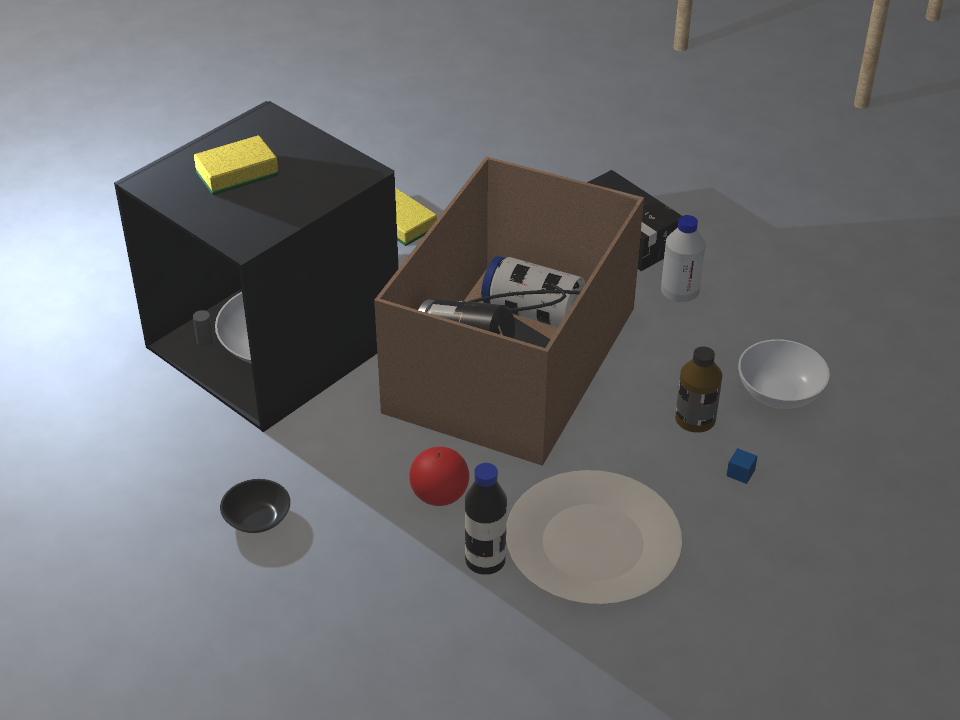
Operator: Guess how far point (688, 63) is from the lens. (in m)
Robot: It's roughly 3.01m from the lens.
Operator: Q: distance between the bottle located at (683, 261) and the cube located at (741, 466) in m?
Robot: Somewhere around 0.40m.
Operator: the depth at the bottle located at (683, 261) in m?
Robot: I'd estimate 2.43m.
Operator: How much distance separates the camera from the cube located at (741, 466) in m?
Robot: The camera is 2.17m from the cube located at (741, 466).
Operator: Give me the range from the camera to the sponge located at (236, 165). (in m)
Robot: It's about 2.16m away.
